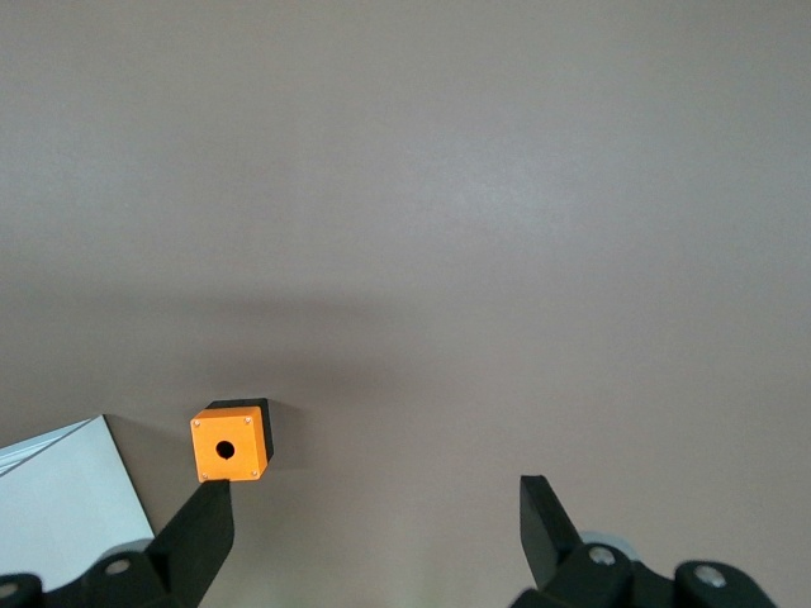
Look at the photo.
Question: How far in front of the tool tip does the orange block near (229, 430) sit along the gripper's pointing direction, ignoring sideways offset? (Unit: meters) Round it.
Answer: 0.38

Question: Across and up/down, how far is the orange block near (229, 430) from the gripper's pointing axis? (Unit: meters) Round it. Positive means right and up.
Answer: (-0.19, -0.13)

